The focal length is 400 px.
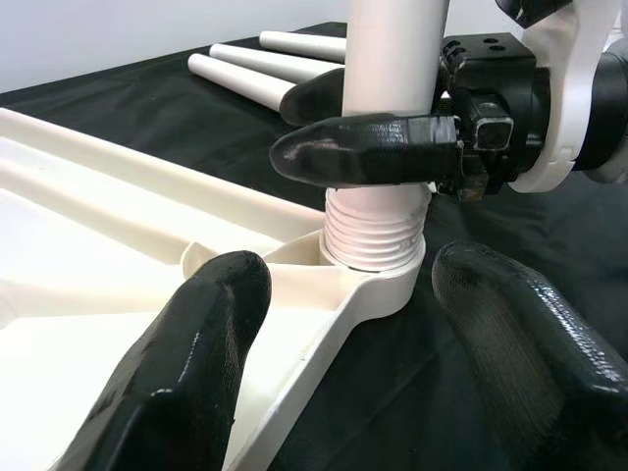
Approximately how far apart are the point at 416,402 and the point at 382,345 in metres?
0.03

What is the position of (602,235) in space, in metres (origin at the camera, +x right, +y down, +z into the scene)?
(0.195, 0.001, 0.271)

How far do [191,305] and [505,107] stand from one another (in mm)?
137

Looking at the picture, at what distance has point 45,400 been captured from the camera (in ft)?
0.57

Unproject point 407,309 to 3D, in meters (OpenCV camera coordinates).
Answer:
(0.050, 0.043, 0.225)

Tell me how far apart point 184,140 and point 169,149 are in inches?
0.83

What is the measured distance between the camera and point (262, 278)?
9.5 cm

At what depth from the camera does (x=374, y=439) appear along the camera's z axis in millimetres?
171

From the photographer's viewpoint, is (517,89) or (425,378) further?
(425,378)

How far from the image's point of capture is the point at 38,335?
0.20 meters

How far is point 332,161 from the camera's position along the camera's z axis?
150 mm

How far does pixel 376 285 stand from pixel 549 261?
130mm

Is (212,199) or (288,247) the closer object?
(288,247)

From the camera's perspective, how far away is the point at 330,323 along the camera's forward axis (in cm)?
18.2

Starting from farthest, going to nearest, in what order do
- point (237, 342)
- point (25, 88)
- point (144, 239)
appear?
point (25, 88) → point (144, 239) → point (237, 342)

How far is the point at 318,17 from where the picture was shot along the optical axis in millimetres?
737

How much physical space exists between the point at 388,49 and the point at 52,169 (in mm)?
285

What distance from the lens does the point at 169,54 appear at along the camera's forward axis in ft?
1.89

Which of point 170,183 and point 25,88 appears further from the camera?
point 25,88

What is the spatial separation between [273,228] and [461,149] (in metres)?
0.13

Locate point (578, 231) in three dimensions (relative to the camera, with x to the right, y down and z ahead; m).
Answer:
(0.180, -0.001, 0.274)

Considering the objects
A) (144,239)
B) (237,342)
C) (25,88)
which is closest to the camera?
(237,342)

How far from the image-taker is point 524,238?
27.0cm
